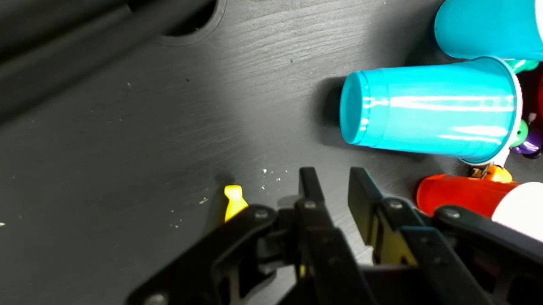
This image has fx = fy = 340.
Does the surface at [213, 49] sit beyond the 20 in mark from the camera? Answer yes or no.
No
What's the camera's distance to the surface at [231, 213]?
12.1 in
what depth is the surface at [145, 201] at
11.9 in
